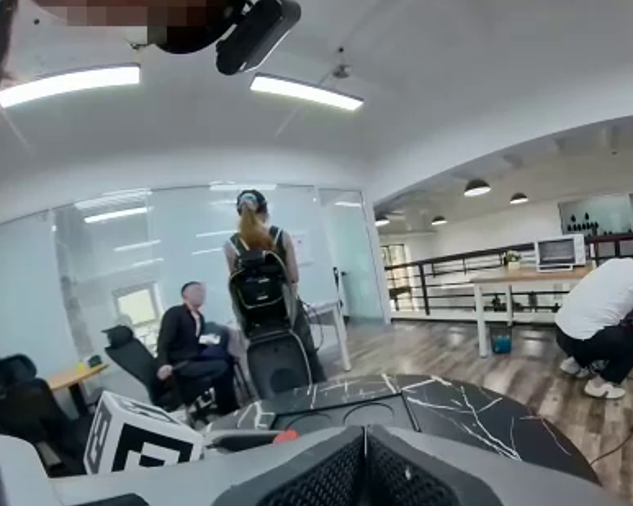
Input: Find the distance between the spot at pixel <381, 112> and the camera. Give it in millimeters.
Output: Roughly 3836 millimeters.
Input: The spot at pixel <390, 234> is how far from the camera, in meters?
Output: Roughly 5.688 meters.
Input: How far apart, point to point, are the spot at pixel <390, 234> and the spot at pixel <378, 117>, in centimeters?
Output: Roughly 265.8 centimeters.
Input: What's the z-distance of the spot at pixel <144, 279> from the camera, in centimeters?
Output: Roughly 254.0 centimeters.
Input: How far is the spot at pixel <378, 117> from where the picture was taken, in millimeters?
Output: Roughly 3895 millimeters.
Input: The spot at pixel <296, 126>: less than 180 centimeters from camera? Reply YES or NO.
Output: NO.
